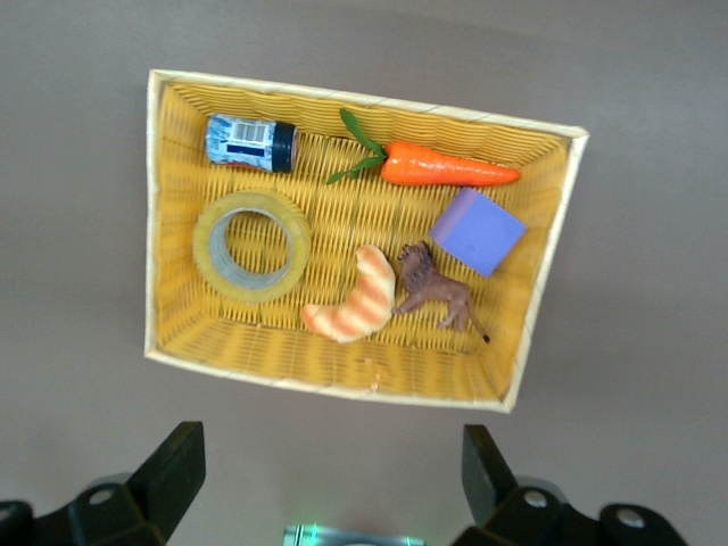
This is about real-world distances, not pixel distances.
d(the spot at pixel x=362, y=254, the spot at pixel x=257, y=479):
13.0 inches
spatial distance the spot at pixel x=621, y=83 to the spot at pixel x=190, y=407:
23.6 inches
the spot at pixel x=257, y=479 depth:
22.1 inches
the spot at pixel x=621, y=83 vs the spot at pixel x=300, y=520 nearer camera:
the spot at pixel x=621, y=83
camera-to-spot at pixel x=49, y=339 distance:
20.0 inches
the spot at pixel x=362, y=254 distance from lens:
18.3 inches
